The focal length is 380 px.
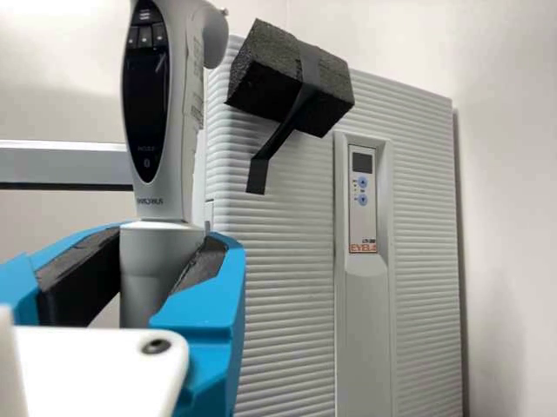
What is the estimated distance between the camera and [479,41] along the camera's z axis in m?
0.49

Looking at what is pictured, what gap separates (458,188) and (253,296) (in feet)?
1.06

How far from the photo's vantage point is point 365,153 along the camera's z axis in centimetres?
41.5

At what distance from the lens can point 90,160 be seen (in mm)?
392

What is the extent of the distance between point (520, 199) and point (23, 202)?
1074 millimetres

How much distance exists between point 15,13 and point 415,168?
1.13 metres

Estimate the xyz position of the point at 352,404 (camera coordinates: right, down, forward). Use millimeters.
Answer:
(74, 194, 379)

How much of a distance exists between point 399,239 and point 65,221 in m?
0.89

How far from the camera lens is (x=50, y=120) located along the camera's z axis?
1.03m

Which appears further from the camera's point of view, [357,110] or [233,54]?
[357,110]

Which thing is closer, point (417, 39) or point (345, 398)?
point (345, 398)

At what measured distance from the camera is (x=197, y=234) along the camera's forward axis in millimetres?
119

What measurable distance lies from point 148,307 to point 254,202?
239 mm

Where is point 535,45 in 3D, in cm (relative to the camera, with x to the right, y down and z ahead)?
(28.6, -18.2, 42.6)

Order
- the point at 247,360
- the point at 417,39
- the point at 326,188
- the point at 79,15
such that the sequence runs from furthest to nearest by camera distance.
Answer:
the point at 79,15 → the point at 417,39 → the point at 326,188 → the point at 247,360

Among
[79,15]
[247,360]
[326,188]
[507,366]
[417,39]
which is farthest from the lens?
[79,15]

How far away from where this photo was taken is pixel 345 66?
0.35 meters

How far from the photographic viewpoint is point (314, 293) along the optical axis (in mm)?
370

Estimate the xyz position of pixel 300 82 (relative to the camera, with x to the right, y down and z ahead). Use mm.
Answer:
(18, -102, 307)

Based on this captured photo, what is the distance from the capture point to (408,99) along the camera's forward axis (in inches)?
18.04

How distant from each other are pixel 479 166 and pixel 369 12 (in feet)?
1.35

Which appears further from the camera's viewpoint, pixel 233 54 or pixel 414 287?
pixel 414 287

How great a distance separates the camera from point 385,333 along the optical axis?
0.41m
